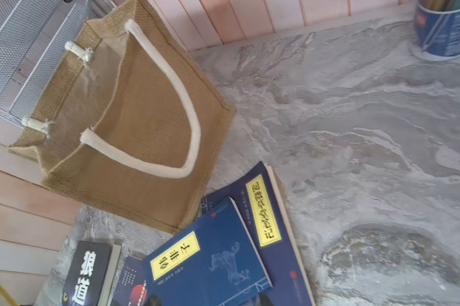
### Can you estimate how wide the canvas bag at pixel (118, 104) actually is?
286 mm

